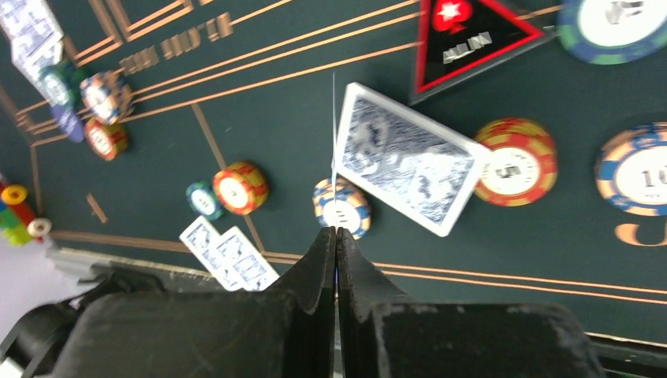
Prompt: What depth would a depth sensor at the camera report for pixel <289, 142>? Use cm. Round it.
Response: 24

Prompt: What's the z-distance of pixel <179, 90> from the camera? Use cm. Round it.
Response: 27

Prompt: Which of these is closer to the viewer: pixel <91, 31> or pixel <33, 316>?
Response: pixel <91, 31>

